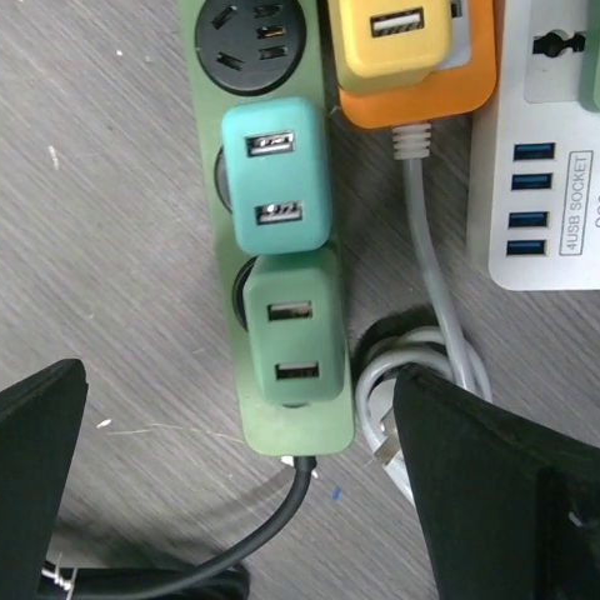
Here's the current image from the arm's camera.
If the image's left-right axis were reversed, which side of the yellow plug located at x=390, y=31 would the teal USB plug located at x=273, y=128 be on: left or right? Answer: Right
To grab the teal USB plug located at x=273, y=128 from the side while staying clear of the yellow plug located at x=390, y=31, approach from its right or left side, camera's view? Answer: Left
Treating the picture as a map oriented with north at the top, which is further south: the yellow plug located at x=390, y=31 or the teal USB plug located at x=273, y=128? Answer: The teal USB plug
